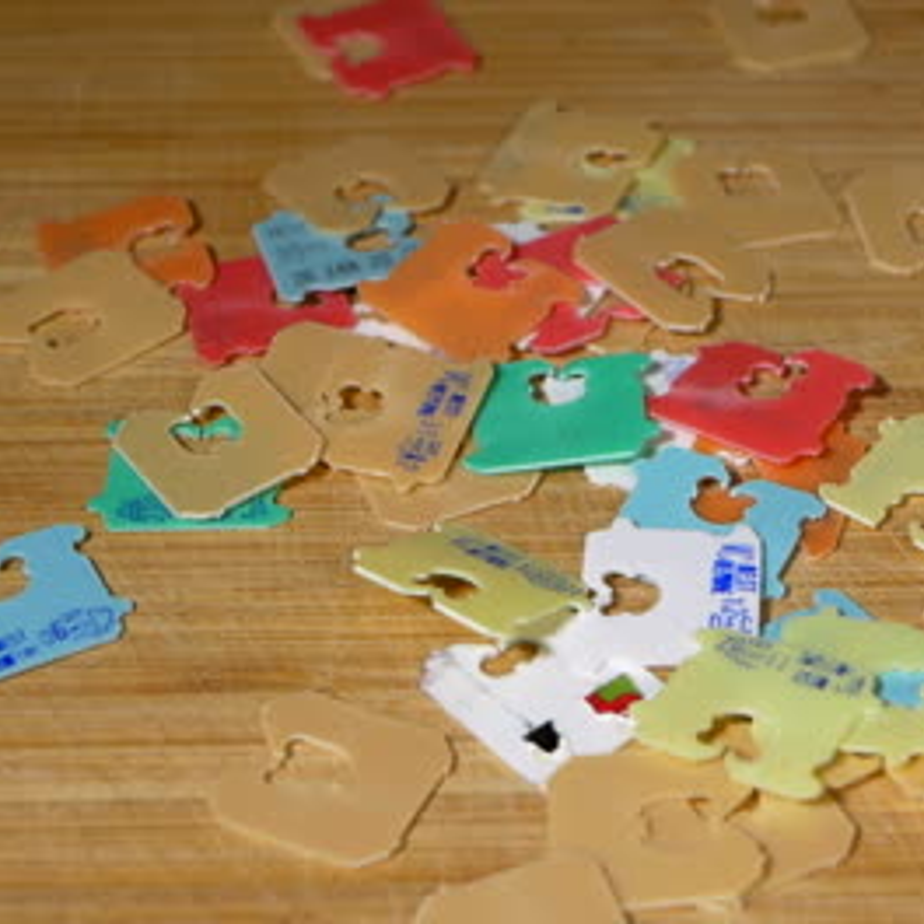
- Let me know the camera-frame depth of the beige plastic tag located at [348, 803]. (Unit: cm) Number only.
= 32.6
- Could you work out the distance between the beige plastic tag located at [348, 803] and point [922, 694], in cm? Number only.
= 5.9
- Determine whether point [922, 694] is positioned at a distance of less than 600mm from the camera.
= Yes.
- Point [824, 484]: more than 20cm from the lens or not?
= Yes.
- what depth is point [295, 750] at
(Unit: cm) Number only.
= 33.3
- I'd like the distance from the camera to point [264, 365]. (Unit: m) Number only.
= 0.373
